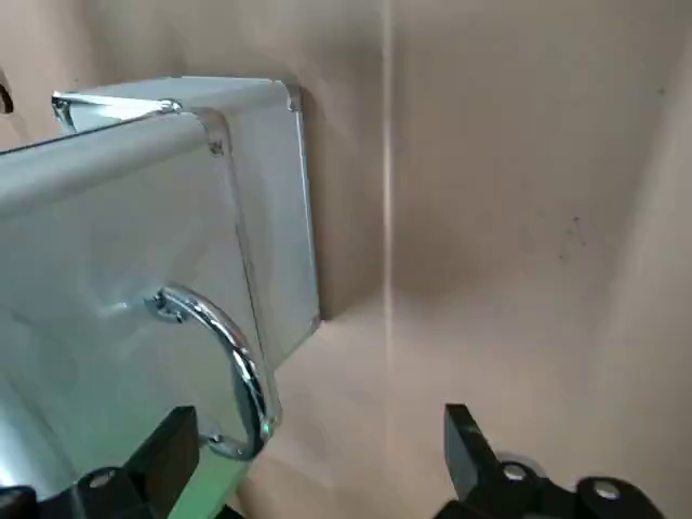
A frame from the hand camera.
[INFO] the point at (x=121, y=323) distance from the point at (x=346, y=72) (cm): 23
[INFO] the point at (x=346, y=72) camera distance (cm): 31
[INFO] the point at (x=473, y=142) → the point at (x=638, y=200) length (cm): 10
